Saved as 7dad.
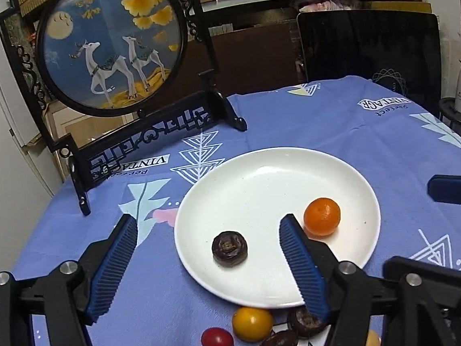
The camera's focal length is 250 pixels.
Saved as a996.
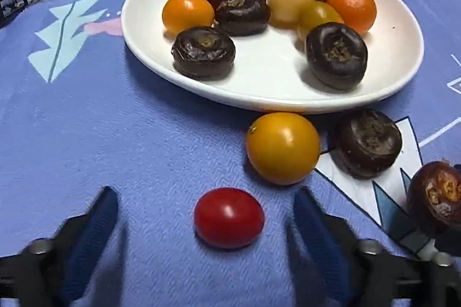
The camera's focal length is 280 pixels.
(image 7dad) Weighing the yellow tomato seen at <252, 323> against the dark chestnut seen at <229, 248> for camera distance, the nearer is the yellow tomato.
